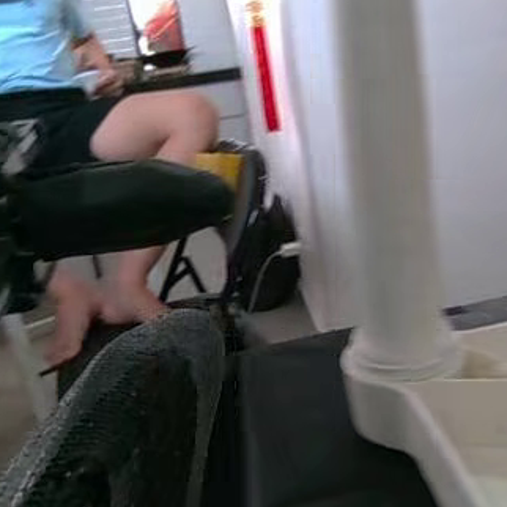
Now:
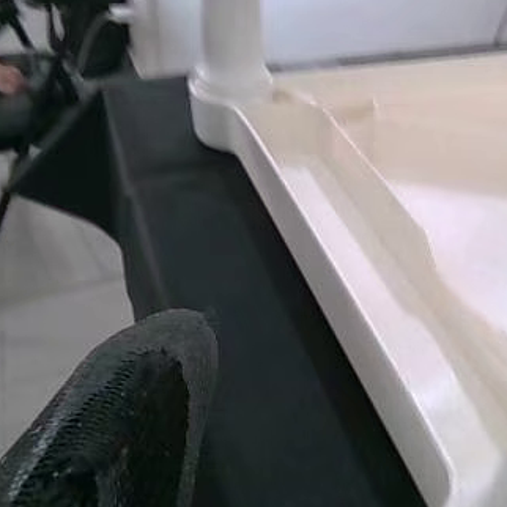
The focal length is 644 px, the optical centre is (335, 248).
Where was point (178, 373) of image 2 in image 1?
on the gripper
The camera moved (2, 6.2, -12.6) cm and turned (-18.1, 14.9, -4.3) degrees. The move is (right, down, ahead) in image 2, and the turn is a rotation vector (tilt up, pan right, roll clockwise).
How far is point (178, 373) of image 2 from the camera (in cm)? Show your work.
In image 1: it moves with the camera, so can't triangulate
Depth ≈ 8.2 cm
